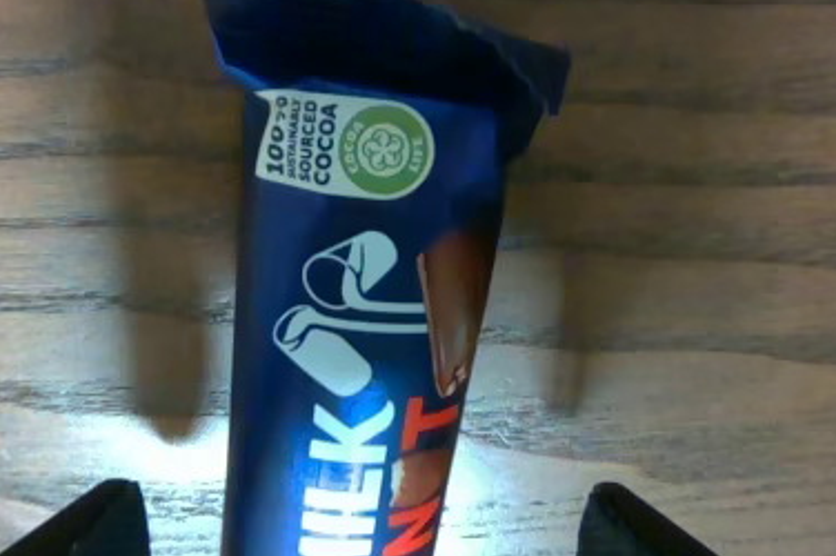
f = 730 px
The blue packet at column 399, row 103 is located 54 mm from the end effector's fingertips.
